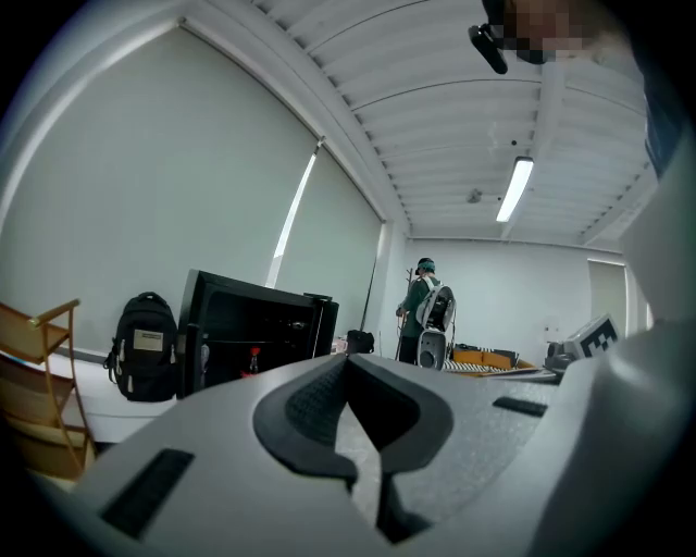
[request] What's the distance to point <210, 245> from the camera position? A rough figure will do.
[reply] 0.77 metres
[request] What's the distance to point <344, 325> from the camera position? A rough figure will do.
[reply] 2.07 metres
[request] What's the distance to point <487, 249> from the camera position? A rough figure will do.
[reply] 2.65 metres
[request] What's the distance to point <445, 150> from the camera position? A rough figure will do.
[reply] 1.46 metres
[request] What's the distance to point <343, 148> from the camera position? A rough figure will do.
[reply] 1.51 metres
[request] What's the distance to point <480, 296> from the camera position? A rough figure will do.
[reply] 2.57 metres
